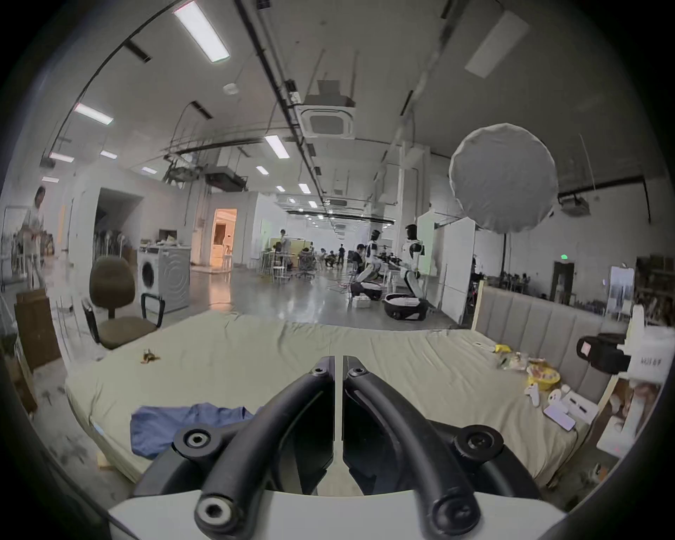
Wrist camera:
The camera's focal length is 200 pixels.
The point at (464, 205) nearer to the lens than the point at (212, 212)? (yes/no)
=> yes
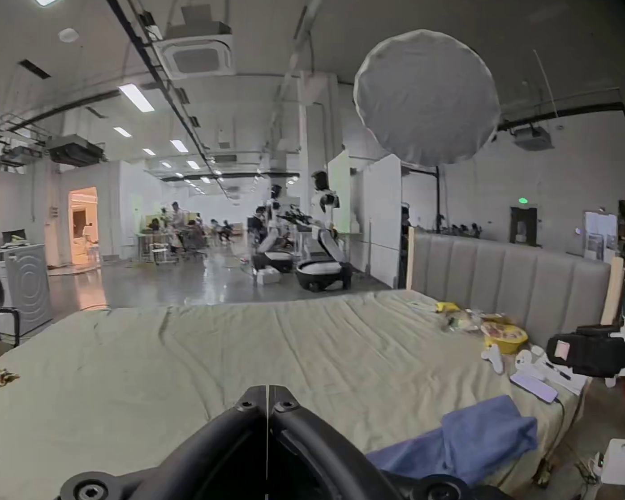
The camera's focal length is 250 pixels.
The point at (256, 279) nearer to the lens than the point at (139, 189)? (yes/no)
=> yes
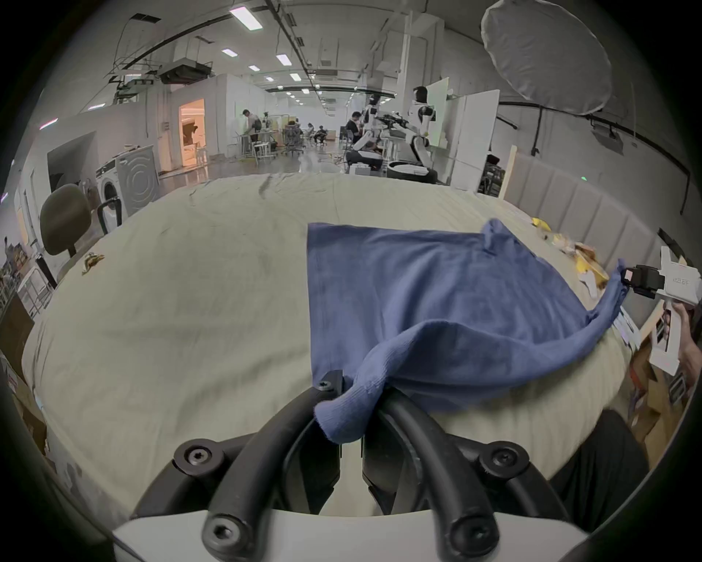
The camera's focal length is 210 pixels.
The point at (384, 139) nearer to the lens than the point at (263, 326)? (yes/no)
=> no
